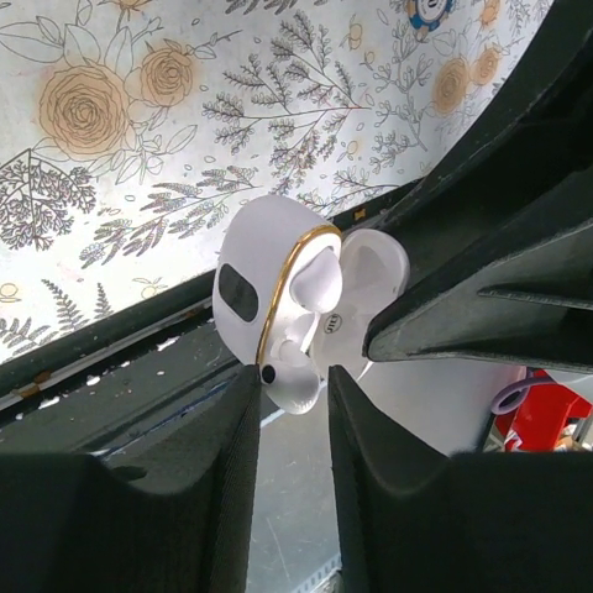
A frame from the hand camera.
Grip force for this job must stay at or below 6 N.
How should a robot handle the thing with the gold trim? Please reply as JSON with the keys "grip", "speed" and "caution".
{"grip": "light but steady", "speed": "slow", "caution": "avoid straining the hinge or tipping out anything inside"}
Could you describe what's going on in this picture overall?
Dark gripper fingers are around a small white hinged case that is open and has a gold-coloured rim. Behind it is a pale surface printed with flowers and leaves, bordered by a dark, worn edge. Off to the right there is a large black piece and something bright red.
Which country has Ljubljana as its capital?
Slovenia
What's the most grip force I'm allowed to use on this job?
The grip force can be at most 6 N.
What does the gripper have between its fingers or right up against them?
A small open white case with a gold rim
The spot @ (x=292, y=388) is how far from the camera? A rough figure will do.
around 6 in
